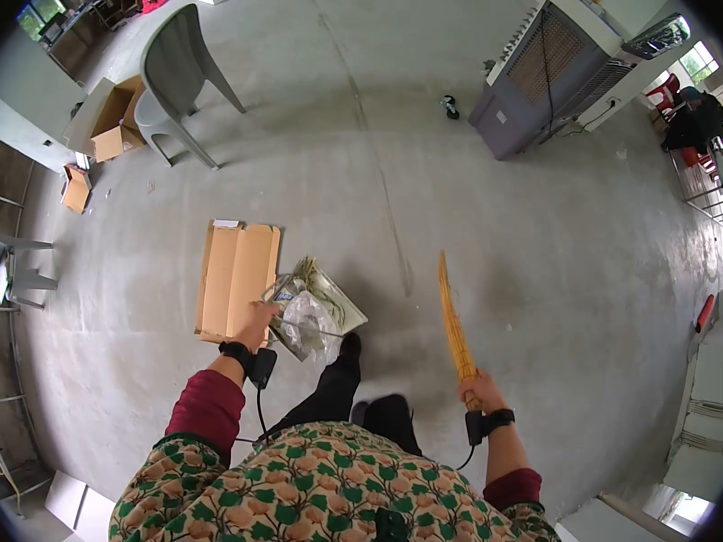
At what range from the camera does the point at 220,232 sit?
120.4 centimetres

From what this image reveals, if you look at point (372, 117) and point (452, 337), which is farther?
point (372, 117)

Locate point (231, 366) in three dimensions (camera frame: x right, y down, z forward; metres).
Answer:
(-0.211, 0.155, 0.398)

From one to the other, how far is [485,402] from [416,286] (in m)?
0.795

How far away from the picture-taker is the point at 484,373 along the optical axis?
0.539m

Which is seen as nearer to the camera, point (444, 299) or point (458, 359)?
point (458, 359)

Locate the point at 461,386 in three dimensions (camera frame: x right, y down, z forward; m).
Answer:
(0.224, 0.256, 0.556)

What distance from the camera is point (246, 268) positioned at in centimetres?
120.5

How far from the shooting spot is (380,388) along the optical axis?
1.165 metres

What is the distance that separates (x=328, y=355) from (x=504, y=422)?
64.2 centimetres

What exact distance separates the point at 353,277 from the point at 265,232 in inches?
17.74

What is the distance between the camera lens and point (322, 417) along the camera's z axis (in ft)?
1.986

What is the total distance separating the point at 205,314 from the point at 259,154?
0.843m

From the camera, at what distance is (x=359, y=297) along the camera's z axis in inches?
48.67

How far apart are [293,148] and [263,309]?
105.4 cm

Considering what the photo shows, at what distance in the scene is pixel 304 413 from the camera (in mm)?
571

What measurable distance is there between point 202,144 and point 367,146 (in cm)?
90.7

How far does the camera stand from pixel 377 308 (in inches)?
48.24

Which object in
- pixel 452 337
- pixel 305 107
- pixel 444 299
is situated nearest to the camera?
pixel 452 337

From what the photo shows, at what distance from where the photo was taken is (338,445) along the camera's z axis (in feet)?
0.794

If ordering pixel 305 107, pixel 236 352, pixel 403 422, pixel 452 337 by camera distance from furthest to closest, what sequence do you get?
pixel 305 107, pixel 452 337, pixel 403 422, pixel 236 352

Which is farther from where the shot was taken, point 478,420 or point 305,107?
point 305,107

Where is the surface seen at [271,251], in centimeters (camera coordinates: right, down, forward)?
(-40.6, -9.0, 121.5)
